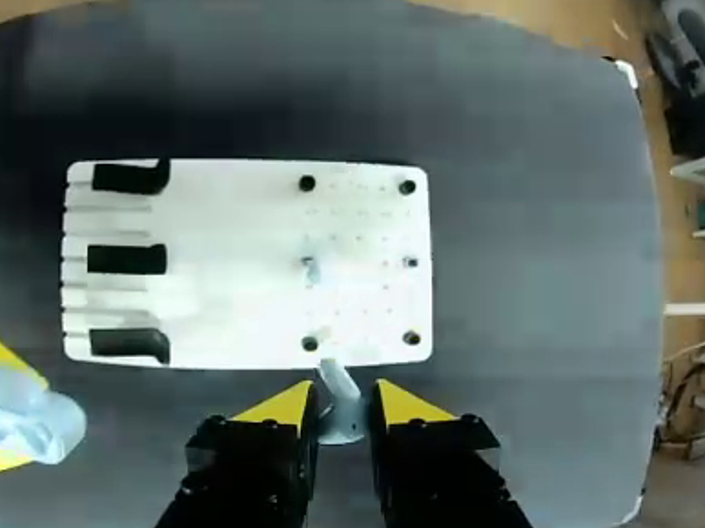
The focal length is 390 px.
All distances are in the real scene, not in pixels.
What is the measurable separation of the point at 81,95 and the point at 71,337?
20.8 cm

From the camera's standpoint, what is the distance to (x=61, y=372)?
0.24 m

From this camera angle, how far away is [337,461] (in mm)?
291

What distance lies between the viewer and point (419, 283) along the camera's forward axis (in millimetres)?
307

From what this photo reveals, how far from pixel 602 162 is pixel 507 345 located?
251 millimetres

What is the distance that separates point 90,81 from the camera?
0.26 meters

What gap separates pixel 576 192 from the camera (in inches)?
14.25

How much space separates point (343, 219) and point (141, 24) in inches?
10.57

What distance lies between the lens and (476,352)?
0.32 meters

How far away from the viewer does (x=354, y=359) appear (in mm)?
292

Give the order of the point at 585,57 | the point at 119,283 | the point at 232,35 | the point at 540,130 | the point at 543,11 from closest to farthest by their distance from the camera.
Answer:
the point at 119,283
the point at 232,35
the point at 540,130
the point at 585,57
the point at 543,11

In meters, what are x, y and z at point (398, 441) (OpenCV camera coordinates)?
(0.011, 0.042, 0.084)

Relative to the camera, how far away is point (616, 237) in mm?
375

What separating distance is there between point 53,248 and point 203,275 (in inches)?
5.44

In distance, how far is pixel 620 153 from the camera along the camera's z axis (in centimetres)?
38.9

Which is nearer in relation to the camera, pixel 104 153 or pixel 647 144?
pixel 104 153

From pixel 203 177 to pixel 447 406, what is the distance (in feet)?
0.91

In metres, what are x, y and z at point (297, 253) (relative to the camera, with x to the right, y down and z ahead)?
(-0.041, -0.007, 0.286)

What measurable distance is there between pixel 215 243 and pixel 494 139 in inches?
10.51

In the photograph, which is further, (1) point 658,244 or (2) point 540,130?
(1) point 658,244

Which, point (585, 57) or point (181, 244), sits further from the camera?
point (585, 57)

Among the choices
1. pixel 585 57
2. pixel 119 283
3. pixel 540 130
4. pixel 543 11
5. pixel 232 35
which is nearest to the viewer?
pixel 119 283

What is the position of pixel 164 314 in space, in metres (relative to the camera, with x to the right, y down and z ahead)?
(-0.139, 0.038, 0.262)
